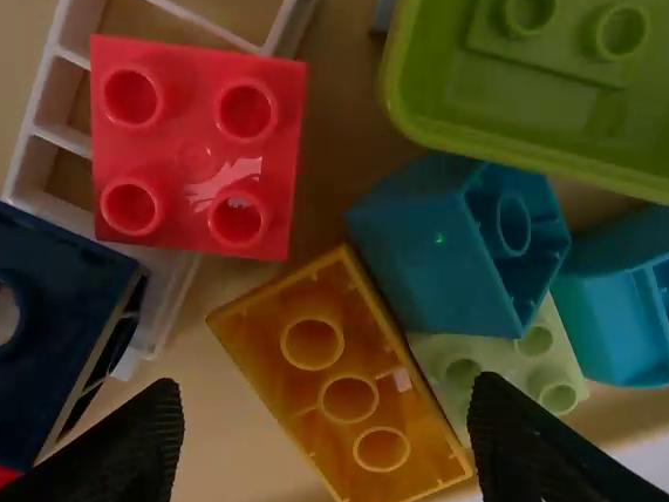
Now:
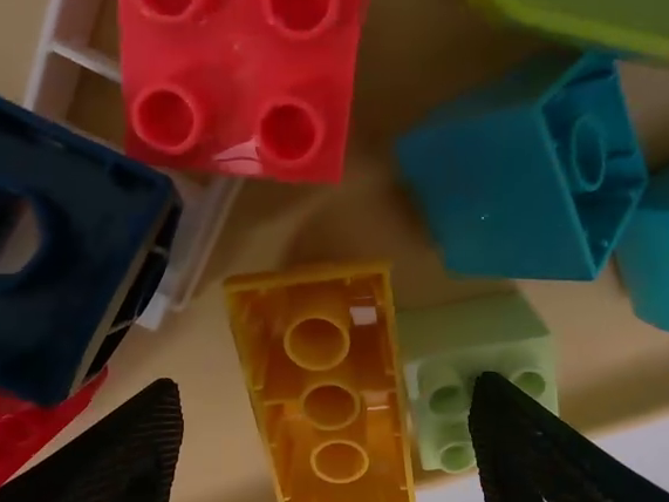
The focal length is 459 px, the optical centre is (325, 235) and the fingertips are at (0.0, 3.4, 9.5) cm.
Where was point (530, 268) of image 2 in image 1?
[466, 324]
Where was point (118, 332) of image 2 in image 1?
[91, 391]
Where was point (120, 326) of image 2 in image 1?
[93, 385]
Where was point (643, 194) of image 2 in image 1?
[567, 257]
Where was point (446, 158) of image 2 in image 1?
[388, 230]
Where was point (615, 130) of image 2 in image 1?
[539, 200]
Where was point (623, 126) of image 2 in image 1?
[545, 195]
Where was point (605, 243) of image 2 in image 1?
[531, 302]
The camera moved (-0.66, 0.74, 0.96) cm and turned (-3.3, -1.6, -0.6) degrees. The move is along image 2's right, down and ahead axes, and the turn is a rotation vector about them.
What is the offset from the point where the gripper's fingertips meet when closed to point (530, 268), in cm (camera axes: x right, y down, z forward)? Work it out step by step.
Same point in image 1: (466, 324)
Lens distortion: small
Corrected for the turn = (466, 324) rotated by (3.3, 1.6, 0.6) degrees = (478, 299)
Disparity in x = 478 − 530 = -52 px
Pixels from centre = 478 − 325 = 153 px
Depth = (focal length × move right − pixels from centre × move ahead) ÷ disparity = (459 × (-0.66) − 153 × 0.96) ÷ (-52) = (-302.94 − 146.88) ÷ (-52) = -449.82 ÷ (-52) = 8.7 cm
Right of the camera = (x − centre x) × depth ÷ focal length = (530 − 325) × 8.7 ÷ 459 = 3.9 cm
Down from the camera = (y − centre y) × depth ÷ focal length = (268 − 235) × 8.7 ÷ 459 = 0.6 cm
From the fingertips = (right, down, depth) − fingertips = (3.9, 0.6, 8.7) − (0.0, 3.4, 9.5) = (3.9, -2.8, -0.8) cm
Between the fingers? no
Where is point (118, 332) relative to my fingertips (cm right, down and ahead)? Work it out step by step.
Same point in image 1: (91, 391)
Lens distortion: small
Corrected for the turn = (91, 391) rotated by (3.3, 1.6, 0.6) degrees = (109, 358)
Disparity in y = 358 − 332 = 26 px
Pixels from centre = 358 − 235 = 123 px
Depth = (focal length × move down − pixels from centre × move ahead) ÷ disparity = (459 × 0.74 − 123 × 0.96) ÷ 26 = (339.66 − 118.08) ÷ 26 = 221.58 ÷ 26 = 8.5 cm
Right of the camera = (x − centre x) × depth ÷ focal length = (118 − 325) × 8.5 ÷ 459 = -3.8 cm
Down from the camera = (y − centre y) × depth ÷ focal length = (332 − 235) × 8.5 ÷ 459 = 1.8 cm
From the fingertips = (right, down, depth) − fingertips = (-3.8, 1.8, 8.5) − (0.0, 3.4, 9.5) = (-3.8, -1.6, -1.0) cm
Between the fingers? no
